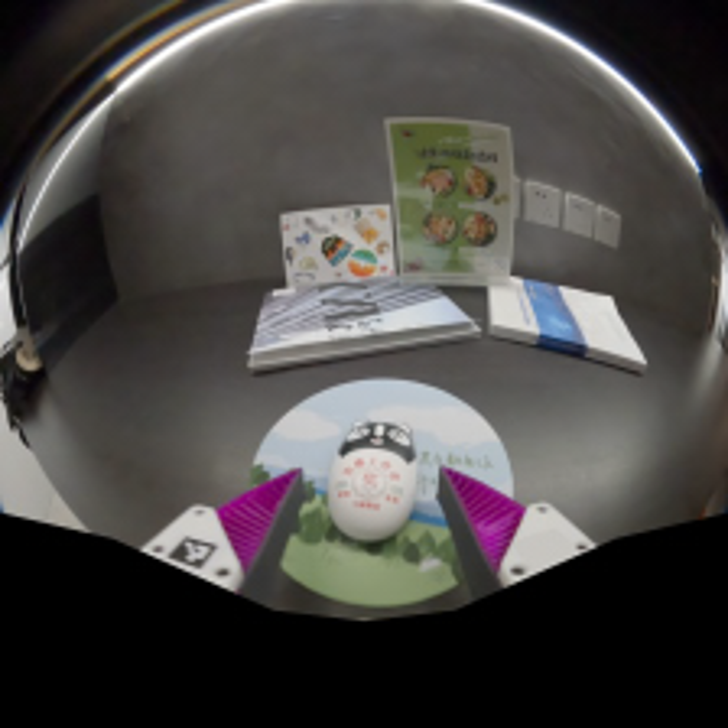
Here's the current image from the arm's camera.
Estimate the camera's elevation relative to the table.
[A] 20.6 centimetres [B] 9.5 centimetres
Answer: [A]
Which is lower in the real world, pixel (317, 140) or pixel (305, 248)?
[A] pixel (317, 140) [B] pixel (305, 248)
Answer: [B]
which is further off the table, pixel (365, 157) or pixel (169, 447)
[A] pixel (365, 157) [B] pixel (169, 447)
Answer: [A]
